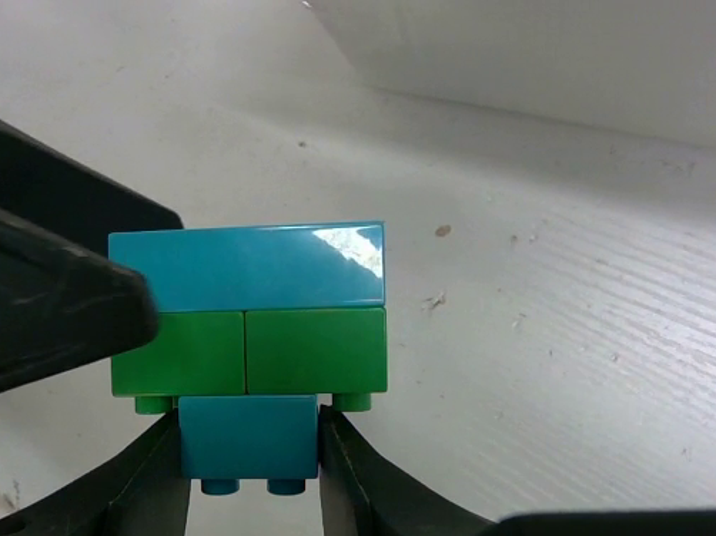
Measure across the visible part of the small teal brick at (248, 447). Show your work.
Actual size ≈ 1.9 cm
Opposite edges: (248, 397), (248, 478)
Size in pixels = 478 - 397 = 81 px
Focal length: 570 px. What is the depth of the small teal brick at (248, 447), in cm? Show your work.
Distance from the camera = focal length · actual size / size in pixels = 570 · 1.9 / 81 = 13.4 cm
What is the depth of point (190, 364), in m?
0.129
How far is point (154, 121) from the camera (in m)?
0.263
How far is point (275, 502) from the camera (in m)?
0.223
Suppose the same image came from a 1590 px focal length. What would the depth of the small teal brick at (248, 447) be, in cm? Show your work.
Distance from the camera = focal length · actual size / size in pixels = 1590 · 1.9 / 81 = 37.3 cm
